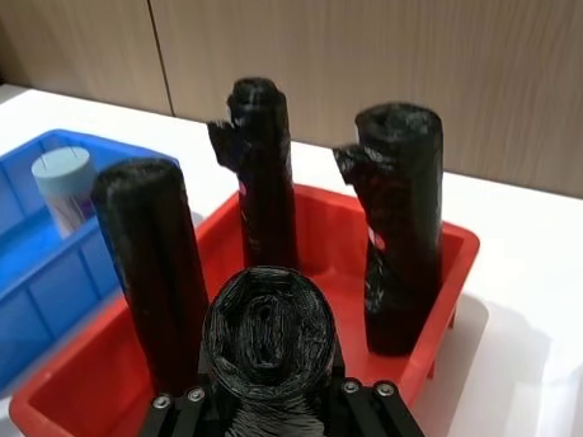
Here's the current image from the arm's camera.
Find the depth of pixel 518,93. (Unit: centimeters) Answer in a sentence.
Pixel 518,93 sits 44.7 centimeters from the camera.
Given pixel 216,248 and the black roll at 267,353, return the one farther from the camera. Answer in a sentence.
Between pixel 216,248 and the black roll at 267,353, the object deeper in the scene is pixel 216,248.
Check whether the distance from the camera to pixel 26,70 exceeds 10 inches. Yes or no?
yes
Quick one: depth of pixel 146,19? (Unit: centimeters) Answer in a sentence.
The distance between the lens and pixel 146,19 is 59.3 centimeters.
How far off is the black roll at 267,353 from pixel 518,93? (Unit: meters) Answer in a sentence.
The estimated distance from the black roll at 267,353 to pixel 518,93 is 0.398 meters.
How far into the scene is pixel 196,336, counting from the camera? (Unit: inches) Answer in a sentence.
From the lens, pixel 196,336 is about 11.2 inches away.
